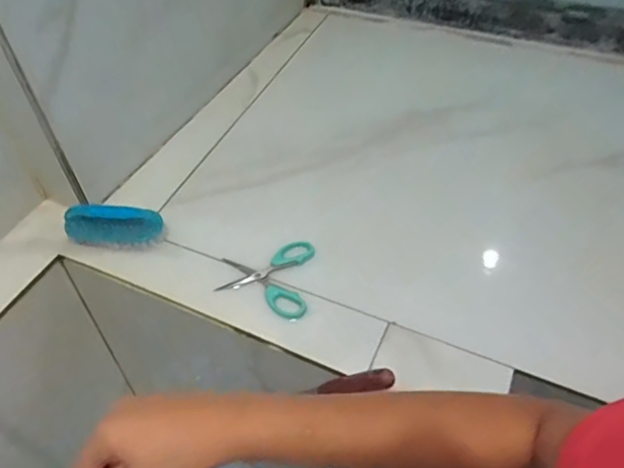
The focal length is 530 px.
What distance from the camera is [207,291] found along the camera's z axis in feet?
1.95

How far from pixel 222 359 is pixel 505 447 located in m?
0.67

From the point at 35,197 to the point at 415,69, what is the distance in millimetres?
650

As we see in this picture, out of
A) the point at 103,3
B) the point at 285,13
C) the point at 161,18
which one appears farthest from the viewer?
the point at 285,13

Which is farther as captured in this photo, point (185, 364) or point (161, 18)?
point (185, 364)

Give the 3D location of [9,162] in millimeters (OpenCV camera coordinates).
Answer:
(-367, -86, 628)

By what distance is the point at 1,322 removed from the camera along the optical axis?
0.60 m

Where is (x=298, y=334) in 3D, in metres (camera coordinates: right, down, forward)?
(-0.015, 0.105, 0.557)

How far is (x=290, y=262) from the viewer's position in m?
0.61

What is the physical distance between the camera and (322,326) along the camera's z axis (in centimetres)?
56.3

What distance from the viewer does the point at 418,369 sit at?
52.7cm

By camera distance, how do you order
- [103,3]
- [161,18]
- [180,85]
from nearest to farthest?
[103,3] → [161,18] → [180,85]

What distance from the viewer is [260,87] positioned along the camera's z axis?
84.3 centimetres

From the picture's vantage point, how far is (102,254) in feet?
2.10

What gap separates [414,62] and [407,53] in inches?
0.88

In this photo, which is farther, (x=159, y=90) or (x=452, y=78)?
(x=452, y=78)

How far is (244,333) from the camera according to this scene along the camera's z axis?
56.4 cm

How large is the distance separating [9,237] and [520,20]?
0.82 meters

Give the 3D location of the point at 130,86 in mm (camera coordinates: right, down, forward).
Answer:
(-237, -193, 682)

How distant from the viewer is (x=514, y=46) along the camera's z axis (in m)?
0.86

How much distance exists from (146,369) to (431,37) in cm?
74.1

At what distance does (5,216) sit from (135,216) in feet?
0.56
